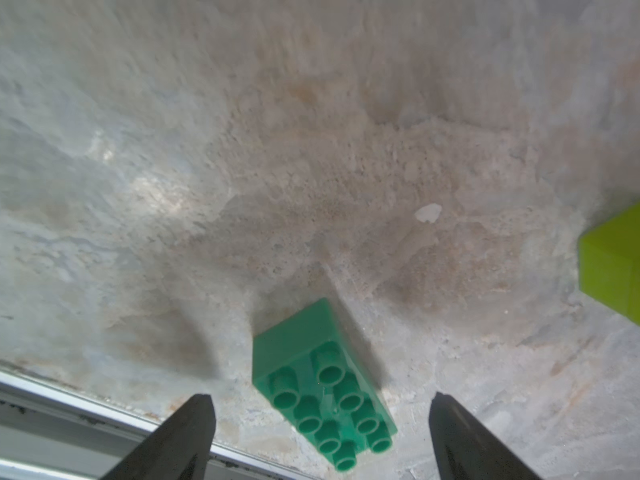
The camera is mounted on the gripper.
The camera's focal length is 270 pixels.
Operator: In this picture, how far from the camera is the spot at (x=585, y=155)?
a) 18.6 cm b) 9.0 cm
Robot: b)
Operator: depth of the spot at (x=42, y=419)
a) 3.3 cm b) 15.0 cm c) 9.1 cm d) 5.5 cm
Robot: c)
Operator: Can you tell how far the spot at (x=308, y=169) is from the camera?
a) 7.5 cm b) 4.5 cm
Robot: a)
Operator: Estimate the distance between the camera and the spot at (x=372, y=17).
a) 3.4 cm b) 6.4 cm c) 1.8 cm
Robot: b)
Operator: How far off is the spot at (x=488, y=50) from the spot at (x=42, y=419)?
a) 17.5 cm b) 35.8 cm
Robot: a)
